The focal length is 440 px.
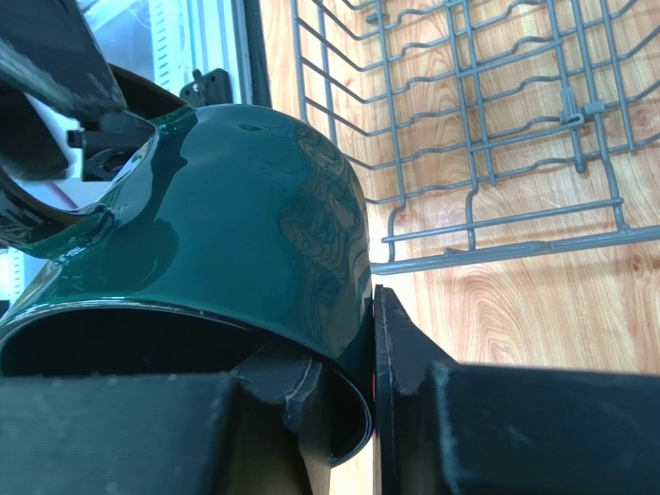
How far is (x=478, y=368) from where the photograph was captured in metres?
0.04

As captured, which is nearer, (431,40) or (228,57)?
(431,40)

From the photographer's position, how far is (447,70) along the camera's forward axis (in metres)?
0.34

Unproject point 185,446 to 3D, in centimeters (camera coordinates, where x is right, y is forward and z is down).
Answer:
(-1.0, 3.2, 1.4)

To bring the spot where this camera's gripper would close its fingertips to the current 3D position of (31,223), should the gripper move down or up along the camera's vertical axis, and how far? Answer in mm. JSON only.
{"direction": "up", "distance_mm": 21}

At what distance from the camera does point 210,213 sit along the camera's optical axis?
97 millimetres

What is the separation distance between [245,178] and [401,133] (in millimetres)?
276

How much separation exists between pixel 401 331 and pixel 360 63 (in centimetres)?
33.7

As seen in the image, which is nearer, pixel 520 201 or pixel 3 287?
pixel 520 201

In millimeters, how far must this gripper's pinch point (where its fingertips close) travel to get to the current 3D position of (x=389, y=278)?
216

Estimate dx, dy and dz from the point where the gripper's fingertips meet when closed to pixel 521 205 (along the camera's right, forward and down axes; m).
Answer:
(0.129, 0.158, -0.047)

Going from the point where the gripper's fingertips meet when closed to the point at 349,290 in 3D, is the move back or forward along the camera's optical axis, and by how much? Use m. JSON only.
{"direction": "back", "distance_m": 0.045}

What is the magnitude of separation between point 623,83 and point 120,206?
1.015ft

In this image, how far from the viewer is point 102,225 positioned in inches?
3.69

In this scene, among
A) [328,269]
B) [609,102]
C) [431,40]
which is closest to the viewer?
[328,269]

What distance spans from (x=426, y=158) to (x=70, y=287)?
0.30 m

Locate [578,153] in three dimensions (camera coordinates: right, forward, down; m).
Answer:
(0.166, 0.286, -0.063)

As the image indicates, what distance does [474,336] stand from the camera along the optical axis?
0.32 m

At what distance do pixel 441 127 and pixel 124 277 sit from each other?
30.4 centimetres

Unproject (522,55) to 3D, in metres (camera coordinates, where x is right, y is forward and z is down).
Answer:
(0.136, 0.303, -0.135)

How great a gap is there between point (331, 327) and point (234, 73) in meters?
0.43

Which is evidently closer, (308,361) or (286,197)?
(308,361)

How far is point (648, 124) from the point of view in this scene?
26.7 centimetres

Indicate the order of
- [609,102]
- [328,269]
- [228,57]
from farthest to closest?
1. [228,57]
2. [609,102]
3. [328,269]

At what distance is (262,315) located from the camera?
0.08 m

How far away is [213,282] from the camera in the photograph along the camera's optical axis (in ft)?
0.28

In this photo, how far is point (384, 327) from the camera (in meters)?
0.10
